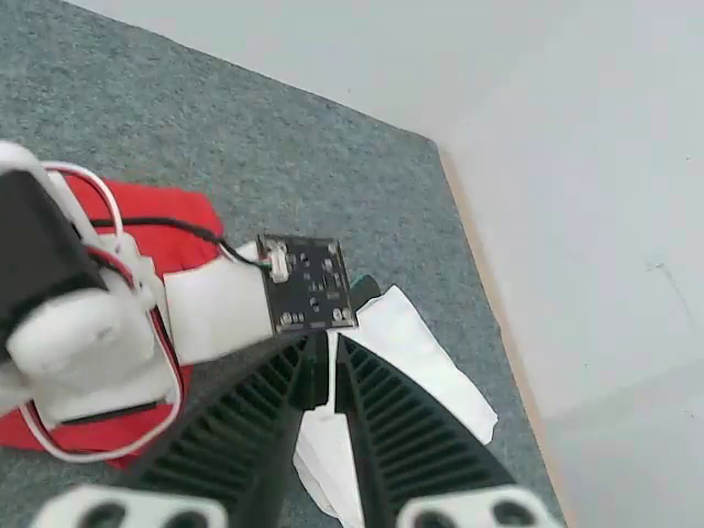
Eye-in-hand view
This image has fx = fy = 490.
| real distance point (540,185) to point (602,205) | 8.4 centimeters |
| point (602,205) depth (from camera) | 53.4 centimeters |
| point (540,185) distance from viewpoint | 59.9 centimeters |
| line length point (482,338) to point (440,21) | 35.9 centimeters |
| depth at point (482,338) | 56.9 centimeters |
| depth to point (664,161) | 48.4 centimeters |
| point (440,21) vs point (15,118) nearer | point (15,118) |
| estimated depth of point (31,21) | 43.4 centimeters |
